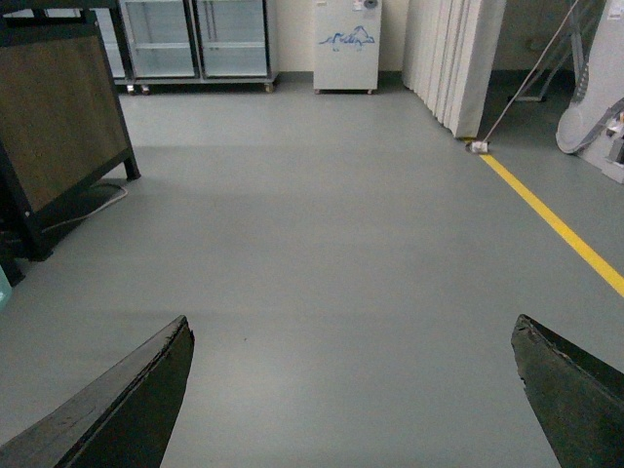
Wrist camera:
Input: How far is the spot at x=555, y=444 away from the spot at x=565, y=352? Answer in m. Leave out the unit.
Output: 0.021
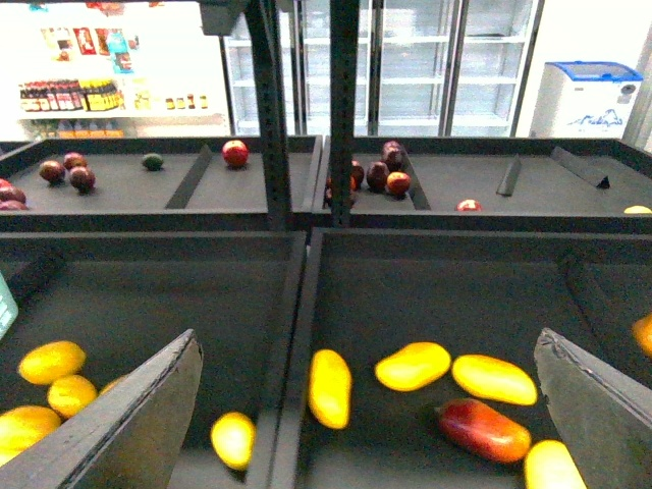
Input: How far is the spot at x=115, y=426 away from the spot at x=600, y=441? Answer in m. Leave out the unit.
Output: 0.091
